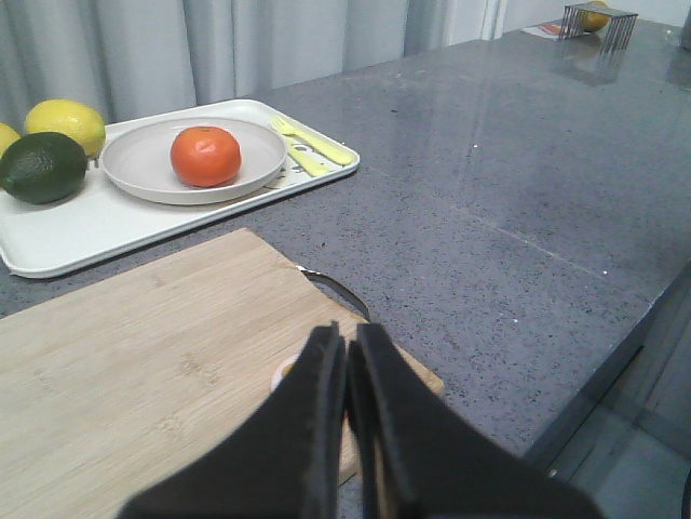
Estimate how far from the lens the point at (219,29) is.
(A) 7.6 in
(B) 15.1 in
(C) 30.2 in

(C)

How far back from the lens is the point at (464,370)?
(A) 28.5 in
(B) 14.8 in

(B)

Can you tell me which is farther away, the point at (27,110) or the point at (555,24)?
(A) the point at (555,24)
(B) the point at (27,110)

(A)

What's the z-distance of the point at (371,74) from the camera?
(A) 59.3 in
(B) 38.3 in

(B)

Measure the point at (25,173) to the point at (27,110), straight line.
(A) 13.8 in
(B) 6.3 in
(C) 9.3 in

(C)

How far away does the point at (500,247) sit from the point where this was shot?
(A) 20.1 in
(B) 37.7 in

(A)

